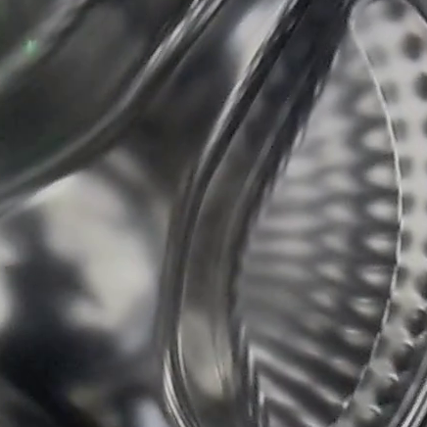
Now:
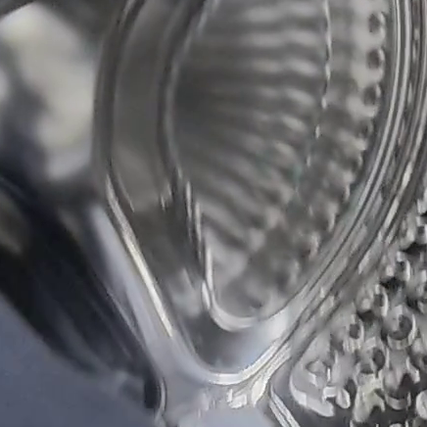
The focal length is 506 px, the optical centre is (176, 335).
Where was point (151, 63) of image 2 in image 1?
[218, 238]
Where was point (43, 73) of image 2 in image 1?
[81, 247]
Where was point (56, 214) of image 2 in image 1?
[94, 413]
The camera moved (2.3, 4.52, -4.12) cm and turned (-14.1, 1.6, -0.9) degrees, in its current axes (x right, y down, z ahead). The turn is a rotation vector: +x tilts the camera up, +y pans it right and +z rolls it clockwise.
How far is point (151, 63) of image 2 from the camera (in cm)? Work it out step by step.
Match in image 1: (218, 238)
Lens distortion: too large to triangulate
Depth by eye ≈ 22.6 cm
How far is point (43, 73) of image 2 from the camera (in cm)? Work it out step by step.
Match in image 1: (81, 247)
Lens distortion: too large to triangulate
Depth by eye ≈ 21.4 cm
